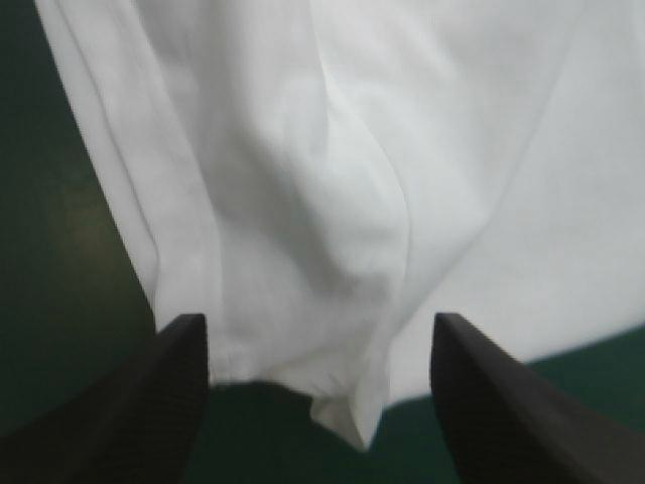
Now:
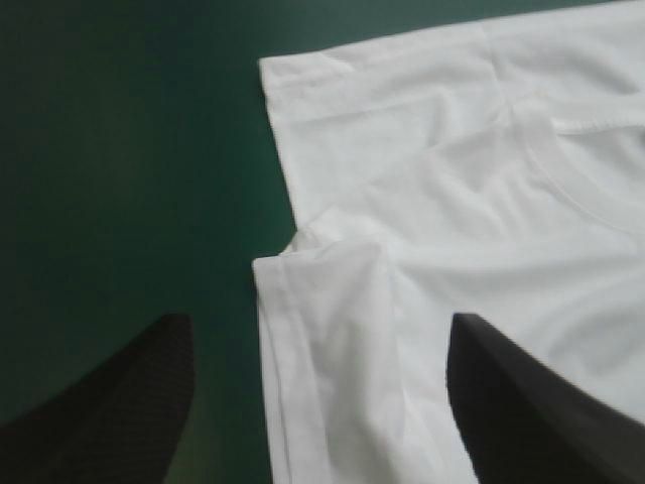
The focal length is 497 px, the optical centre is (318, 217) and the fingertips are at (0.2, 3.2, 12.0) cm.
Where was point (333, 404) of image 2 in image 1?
[198, 115]
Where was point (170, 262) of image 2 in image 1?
out of view
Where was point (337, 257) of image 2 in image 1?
out of view
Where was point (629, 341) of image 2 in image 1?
out of view
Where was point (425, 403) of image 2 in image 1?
[368, 90]
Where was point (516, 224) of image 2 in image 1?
out of view
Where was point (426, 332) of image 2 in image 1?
out of view
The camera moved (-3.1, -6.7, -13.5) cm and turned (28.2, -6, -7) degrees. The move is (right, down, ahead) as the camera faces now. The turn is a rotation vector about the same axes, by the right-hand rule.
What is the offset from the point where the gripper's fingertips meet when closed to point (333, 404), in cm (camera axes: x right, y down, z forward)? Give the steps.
Match in image 1: (198, 115)
Lens distortion: small
Without the rotation = (198, 115) rotated by (-28.2, 6, 7) degrees = (249, 353)
Shift in x = 249 - 333 = -84 px
Pixels from centre = 249 - 318 = -69 px
Depth = (focal length * move right - pixels from centre * move ahead) / shift = (497 * (-3.1) - (-69) * (-13.5)) / (-84) = (-1540.7 - 931.5) / (-84) = -2472.2 / (-84) = 29.4 cm
Right of the camera = (x - centre x) * depth / focal length = (333 - 318) * 29.4 / 497 = 0.9 cm
Down from the camera = (y - centre y) * depth / focal length = (404 - 217) * 29.4 / 497 = 11.1 cm
Offset = (right, down, depth) - fingertips = (0.9, 11.1, 29.4) - (0.2, 3.2, 12.0) = (0.7, 7.9, 17.4) cm
Between the fingers? no
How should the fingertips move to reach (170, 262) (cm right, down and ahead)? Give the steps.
Match in image 1: out of view, so can't triangulate
Depth ~ 33.1 cm
Right of the camera = (x - centre x) * depth / focal length = (170 - 318) * 33.1 / 497 = -9.9 cm
Down from the camera = (y - centre y) * depth / focal length = (262 - 217) * 33.1 / 497 = 3.0 cm
Offset = (right, down, depth) - fingertips = (-9.9, 3.0, 33.1) - (0.2, 3.2, 12.0) = (-10.1, -0.2, 21.1) cm
Between the fingers? no
